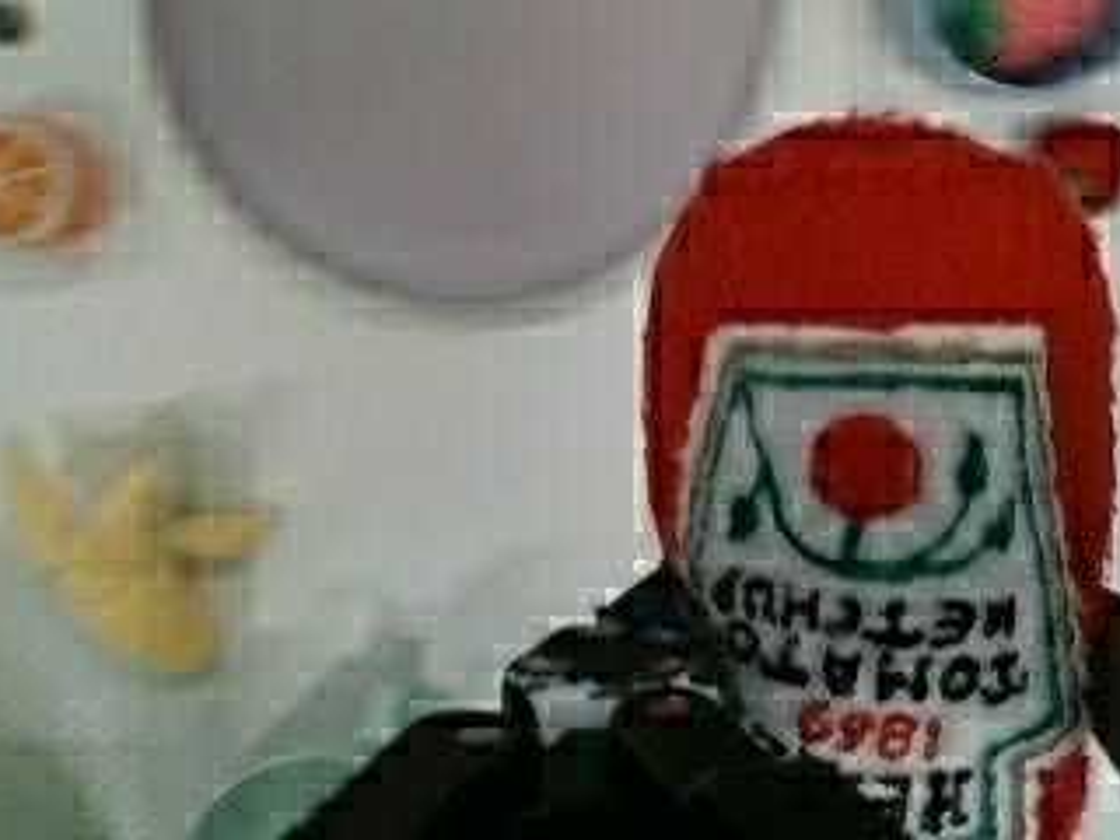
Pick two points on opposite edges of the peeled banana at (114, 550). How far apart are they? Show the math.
True size ≈ 7.6 cm
Endpoints: (79, 622), (159, 462)
Apparent size = sqrt((159 - 79)^2 + (622 - 462)^2) = 179 px
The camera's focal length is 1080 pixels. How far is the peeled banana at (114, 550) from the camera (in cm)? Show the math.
Distance = focal length * true size / apparent size = 1080 * 7.6 / 179 = 45.9 cm
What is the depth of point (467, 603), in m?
0.458
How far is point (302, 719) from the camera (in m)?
0.455
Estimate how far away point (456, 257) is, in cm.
46.5
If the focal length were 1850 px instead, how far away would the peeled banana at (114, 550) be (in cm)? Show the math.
Distance = focal length * true size / apparent size = 1850 * 7.6 / 179 = 78.5 cm
